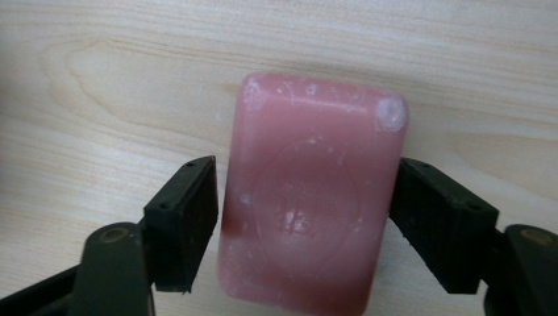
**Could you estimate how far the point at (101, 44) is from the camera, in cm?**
It's roughly 11.8 cm from the lens.

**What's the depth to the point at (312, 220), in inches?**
Somewhere near 3.1 in.

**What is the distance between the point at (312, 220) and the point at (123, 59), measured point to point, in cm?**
It comes to 10.2 cm.

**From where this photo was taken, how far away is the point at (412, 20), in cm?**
Around 10.3 cm.

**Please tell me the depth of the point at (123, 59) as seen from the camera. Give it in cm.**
Estimated at 11.8 cm.

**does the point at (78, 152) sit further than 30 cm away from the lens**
No

